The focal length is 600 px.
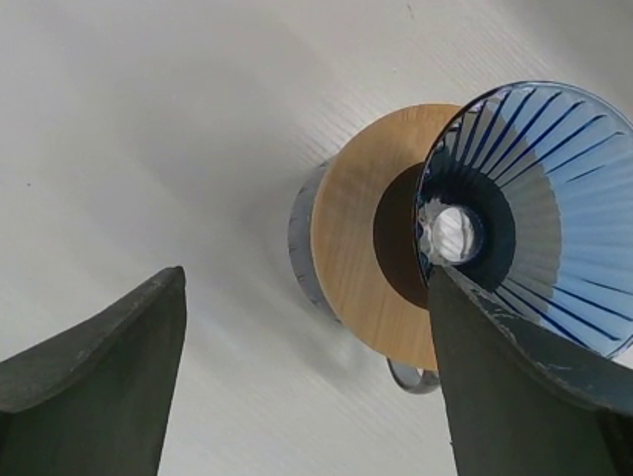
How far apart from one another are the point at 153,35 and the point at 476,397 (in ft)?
1.001

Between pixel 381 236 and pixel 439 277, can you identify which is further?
pixel 381 236

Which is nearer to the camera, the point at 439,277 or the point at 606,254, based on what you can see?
the point at 439,277

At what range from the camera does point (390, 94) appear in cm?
37.8

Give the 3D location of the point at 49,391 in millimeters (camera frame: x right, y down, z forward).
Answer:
(-34, 19, 77)

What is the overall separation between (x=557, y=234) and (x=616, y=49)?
24.7 centimetres

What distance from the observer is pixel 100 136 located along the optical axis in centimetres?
33.7

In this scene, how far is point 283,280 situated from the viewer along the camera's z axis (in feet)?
1.173

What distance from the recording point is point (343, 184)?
0.265 m

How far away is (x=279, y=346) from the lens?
14.01 inches

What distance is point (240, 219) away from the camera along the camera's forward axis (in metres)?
0.353

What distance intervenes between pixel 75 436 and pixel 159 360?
43 mm

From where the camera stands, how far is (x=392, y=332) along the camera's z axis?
0.862 ft

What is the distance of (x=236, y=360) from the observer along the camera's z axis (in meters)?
0.350

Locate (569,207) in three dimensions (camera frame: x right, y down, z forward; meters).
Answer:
(0.101, -0.012, 0.238)

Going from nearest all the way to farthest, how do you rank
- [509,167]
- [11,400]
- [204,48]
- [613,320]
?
1. [11,400]
2. [613,320]
3. [509,167]
4. [204,48]

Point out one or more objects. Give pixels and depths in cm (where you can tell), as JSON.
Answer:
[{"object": "clear glass jug", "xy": [308, 248]}, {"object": "flat brown ring", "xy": [366, 236]}, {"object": "dripper", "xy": [569, 204], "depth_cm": 23.7}]

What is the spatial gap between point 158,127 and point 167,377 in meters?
0.240
